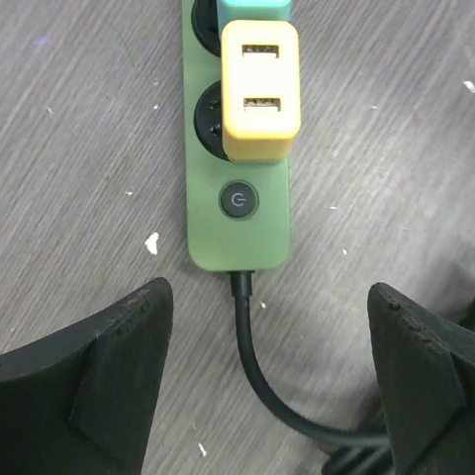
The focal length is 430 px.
Along the gripper's pointing direction, how far is the fingertip plane from the yellow plug seen at (259,44)?
a: 3.6 inches
b: 5.8 inches
c: 2.3 inches
-> c
How far to the left or right of where the gripper is pointing is the yellow plug seen at (259,44), in inches?
-> 0.1 inches to the left.
